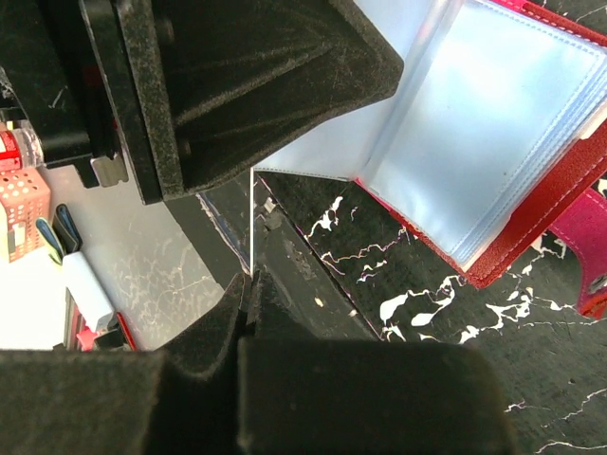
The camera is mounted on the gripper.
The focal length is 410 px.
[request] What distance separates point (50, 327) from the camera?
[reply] The camera is 35.5 inches from point (50, 327).
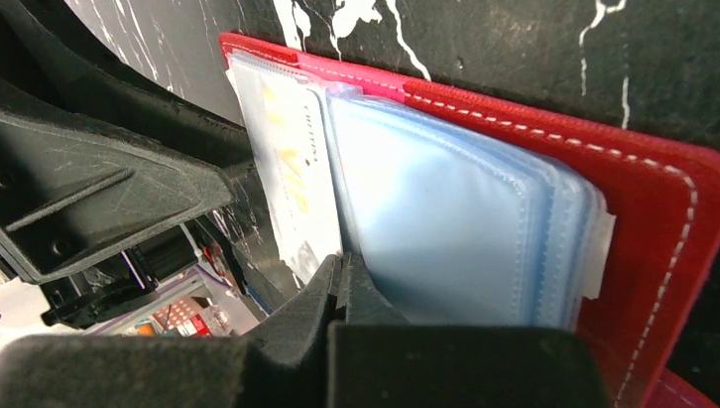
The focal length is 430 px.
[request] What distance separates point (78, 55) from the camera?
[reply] The camera is 6.8 inches from point (78, 55).
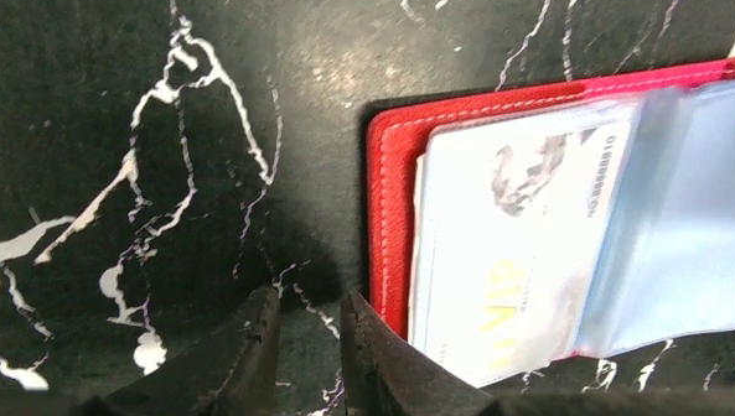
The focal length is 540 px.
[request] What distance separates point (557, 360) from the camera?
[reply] The camera is 7.4 inches from point (557, 360).
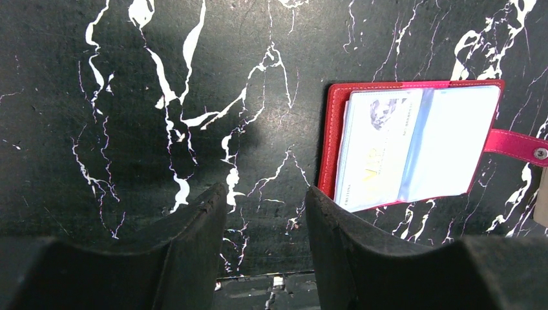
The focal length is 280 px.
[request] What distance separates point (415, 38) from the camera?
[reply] The camera is 7.4 inches from point (415, 38).
